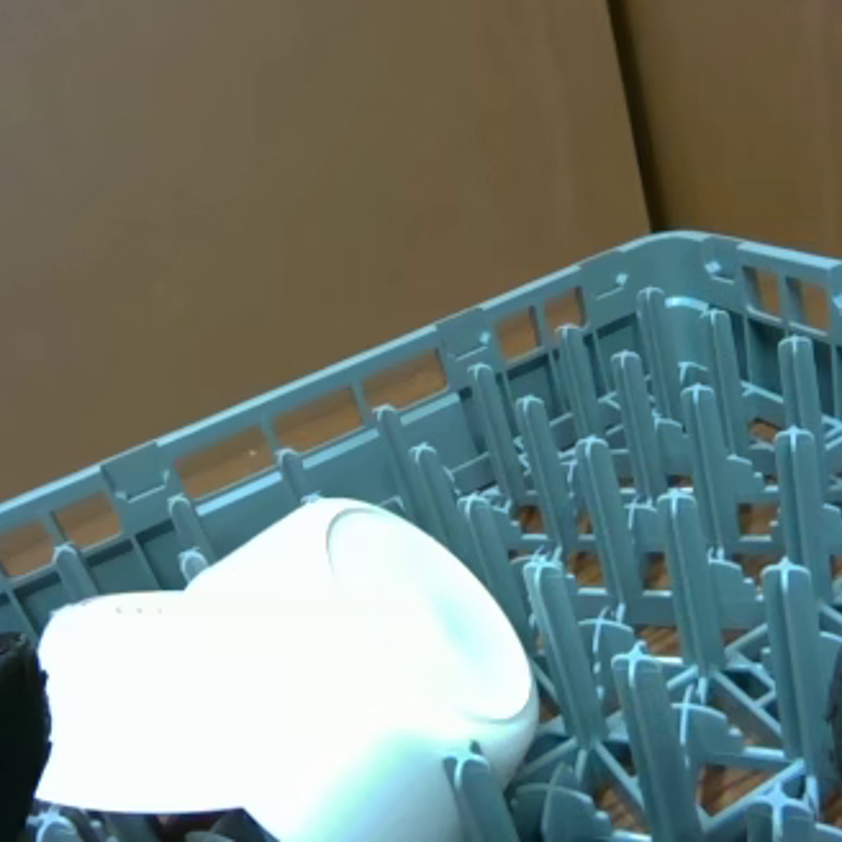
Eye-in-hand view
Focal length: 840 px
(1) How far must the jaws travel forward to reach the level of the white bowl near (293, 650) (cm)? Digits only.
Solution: 10.0
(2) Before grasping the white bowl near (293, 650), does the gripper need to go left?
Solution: yep
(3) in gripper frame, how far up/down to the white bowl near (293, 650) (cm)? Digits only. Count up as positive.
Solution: -8.8
